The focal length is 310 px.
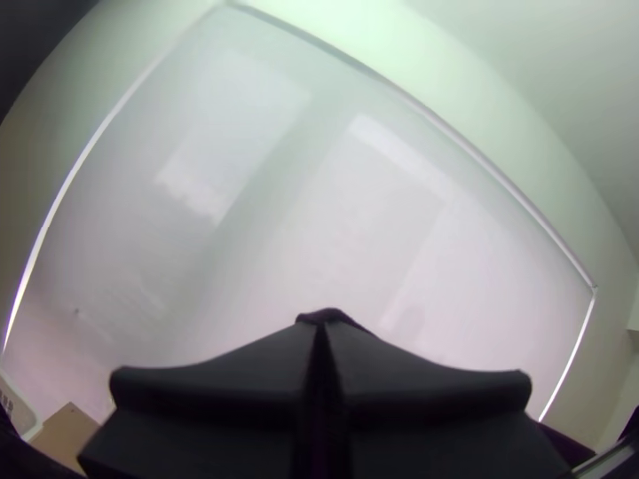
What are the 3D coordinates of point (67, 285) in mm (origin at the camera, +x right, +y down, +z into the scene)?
(-718, 126, 644)

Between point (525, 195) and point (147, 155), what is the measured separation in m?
1.187

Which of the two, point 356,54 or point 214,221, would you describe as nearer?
point 214,221

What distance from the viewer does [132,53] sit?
2.405 ft

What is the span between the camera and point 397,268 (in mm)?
783

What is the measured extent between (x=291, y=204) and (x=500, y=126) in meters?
0.778

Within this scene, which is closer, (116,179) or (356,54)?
(116,179)

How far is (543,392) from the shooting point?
832 mm

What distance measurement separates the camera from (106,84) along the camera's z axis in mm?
711

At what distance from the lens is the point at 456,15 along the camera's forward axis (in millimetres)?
817

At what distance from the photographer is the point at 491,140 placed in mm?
873

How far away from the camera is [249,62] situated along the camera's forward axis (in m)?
0.782

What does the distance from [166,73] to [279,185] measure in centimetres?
51.8

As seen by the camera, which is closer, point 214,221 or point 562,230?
point 214,221

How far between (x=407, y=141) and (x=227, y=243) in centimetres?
56.9

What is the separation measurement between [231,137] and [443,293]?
2.343 ft

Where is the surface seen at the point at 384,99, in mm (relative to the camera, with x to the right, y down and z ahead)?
(194, -416, 829)

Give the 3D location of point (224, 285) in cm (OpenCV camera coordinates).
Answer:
(-23.0, 11.1, 71.7)

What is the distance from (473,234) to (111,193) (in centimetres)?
104.1

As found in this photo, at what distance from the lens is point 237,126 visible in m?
0.758

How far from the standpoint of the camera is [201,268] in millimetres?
712
